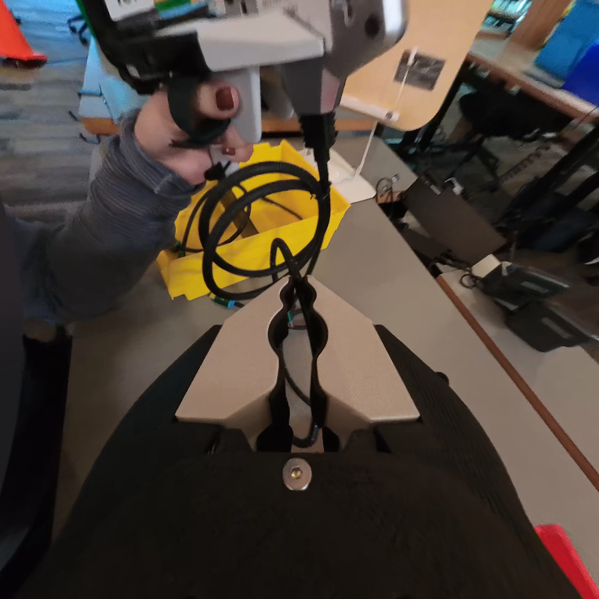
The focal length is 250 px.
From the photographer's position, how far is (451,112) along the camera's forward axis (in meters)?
2.680

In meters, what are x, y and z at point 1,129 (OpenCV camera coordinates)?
(-2.036, -1.160, 1.716)

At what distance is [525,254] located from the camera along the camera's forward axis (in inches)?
67.63

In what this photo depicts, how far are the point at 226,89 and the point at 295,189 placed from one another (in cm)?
7.0

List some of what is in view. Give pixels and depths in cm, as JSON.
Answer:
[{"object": "switch", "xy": [353, 42], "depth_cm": 11.5}, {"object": "grey counter", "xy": [389, 291], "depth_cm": 44.7}, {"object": "yellow bin", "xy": [259, 246], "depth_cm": 36.5}]

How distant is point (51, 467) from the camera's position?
284 millimetres

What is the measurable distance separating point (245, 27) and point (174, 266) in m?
0.237

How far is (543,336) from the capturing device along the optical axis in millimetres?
394

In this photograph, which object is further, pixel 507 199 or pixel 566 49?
pixel 507 199

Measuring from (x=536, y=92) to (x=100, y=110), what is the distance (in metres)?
1.808

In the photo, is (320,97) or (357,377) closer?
(357,377)

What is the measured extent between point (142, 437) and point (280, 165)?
161mm

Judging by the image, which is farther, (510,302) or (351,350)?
(510,302)

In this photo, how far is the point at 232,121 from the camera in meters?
0.171

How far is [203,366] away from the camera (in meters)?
0.079

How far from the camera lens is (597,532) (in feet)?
0.954

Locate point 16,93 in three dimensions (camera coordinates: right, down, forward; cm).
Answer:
(-225.4, -163.8, 199.8)

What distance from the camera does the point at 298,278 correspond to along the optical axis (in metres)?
0.135
